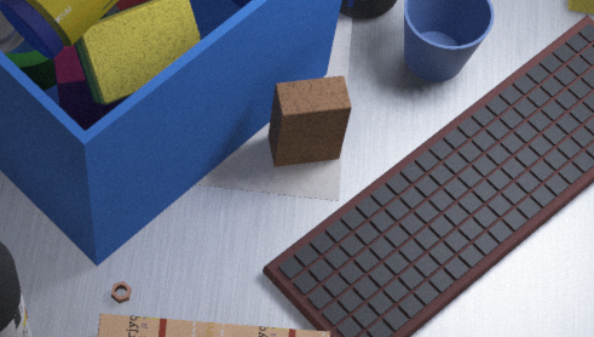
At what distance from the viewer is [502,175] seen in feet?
4.053

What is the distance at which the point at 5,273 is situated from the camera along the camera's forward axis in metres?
0.945

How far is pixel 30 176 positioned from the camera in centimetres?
114.4

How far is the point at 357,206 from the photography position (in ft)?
3.955

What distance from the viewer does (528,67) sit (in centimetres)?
130.0

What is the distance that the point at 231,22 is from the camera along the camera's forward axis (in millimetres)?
1044

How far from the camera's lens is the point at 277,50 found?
45.22 inches

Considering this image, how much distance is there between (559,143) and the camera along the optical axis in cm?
126.1

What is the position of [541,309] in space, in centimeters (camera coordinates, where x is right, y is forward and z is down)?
(21.8, 119.2, 12.6)

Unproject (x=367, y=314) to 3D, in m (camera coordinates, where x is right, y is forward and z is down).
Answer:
(0.061, 1.155, 0.128)

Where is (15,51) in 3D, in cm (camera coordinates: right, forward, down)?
(-27.4, 126.9, -11.4)

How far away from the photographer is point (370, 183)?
122.4 cm
